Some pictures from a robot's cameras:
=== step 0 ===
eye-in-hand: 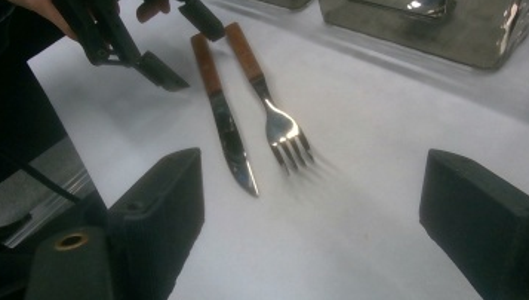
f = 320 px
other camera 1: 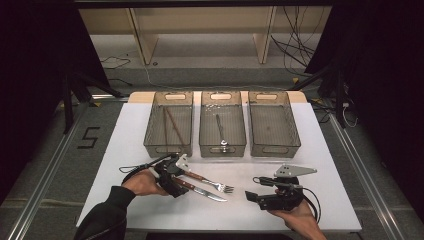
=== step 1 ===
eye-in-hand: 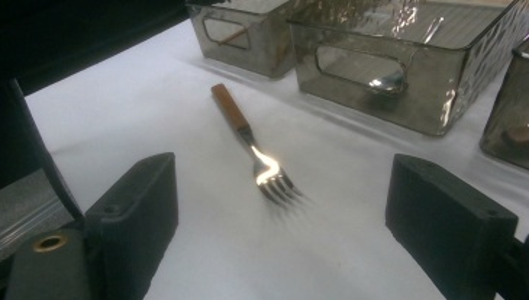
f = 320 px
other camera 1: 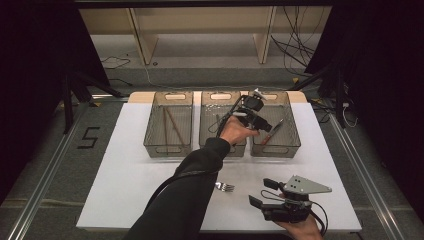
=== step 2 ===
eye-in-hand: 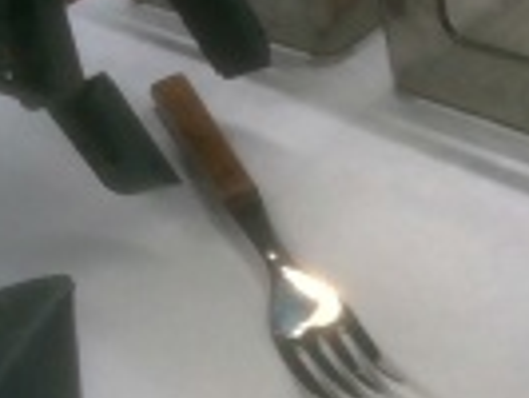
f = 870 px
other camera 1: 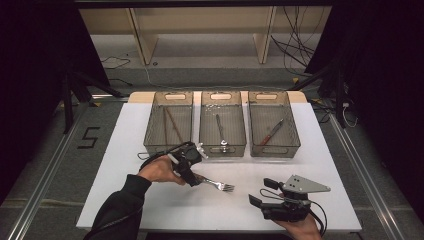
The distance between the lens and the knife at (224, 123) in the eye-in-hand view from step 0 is 25 centimeters.
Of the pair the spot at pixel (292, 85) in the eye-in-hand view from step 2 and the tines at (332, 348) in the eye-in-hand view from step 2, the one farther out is the spot at pixel (292, 85) in the eye-in-hand view from step 2.
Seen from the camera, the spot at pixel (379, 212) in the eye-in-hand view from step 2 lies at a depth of 28 centimeters.
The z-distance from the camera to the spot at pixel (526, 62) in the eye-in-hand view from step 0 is 19 centimeters.
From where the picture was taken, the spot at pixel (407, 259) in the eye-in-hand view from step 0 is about 15 centimeters away.
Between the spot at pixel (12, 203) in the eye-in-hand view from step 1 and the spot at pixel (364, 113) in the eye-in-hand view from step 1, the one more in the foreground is the spot at pixel (364, 113) in the eye-in-hand view from step 1.
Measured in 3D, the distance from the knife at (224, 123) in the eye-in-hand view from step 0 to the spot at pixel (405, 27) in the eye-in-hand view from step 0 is 15 centimeters.
